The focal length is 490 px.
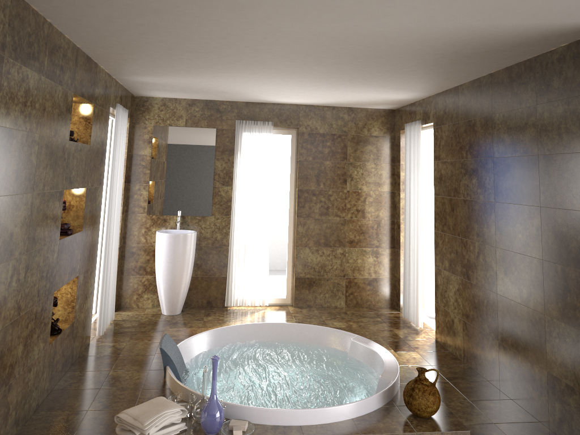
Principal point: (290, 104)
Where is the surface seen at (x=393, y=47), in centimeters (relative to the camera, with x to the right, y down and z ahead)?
(73, -40, 345)

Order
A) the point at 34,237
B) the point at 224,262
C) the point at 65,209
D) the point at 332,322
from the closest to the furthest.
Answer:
the point at 34,237 → the point at 65,209 → the point at 332,322 → the point at 224,262

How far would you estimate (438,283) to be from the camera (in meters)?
4.92

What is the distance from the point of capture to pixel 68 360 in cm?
388

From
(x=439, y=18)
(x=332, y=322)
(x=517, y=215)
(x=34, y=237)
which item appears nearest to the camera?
(x=439, y=18)

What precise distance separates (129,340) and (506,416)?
325cm

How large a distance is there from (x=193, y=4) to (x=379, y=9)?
1021 millimetres

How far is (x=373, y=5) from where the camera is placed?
2620 millimetres

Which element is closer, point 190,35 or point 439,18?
point 439,18

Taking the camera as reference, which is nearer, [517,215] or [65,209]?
[517,215]

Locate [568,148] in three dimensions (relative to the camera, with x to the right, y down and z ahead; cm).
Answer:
(180, 28, 316)

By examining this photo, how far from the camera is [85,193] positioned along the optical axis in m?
4.13

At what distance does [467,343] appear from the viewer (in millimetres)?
4304

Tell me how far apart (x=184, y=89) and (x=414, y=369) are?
139 inches

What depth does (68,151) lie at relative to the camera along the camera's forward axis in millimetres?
3621

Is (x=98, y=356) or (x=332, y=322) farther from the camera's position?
(x=332, y=322)

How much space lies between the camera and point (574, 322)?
303 centimetres

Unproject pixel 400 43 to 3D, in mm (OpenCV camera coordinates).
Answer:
(754, -419, 3331)

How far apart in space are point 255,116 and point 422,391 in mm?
3797

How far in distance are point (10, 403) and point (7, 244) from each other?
968 mm

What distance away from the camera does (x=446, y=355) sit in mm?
4479

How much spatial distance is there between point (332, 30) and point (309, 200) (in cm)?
348

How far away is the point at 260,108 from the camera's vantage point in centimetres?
623
